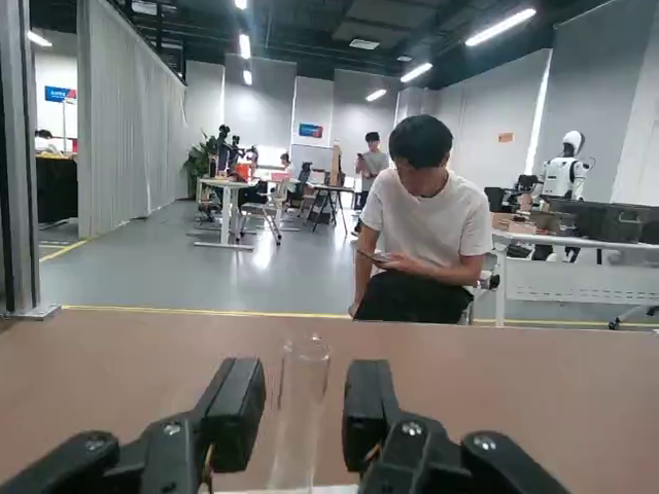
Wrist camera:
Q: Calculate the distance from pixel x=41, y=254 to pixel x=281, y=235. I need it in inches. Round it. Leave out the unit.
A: 107
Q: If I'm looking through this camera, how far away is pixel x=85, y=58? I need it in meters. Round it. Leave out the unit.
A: 3.94
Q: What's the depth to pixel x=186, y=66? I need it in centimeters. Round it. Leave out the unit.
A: 634
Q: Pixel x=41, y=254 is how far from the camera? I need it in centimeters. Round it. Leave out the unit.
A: 345
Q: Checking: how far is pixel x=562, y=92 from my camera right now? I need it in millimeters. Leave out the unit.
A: 4961
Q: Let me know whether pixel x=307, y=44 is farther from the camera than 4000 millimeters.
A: yes
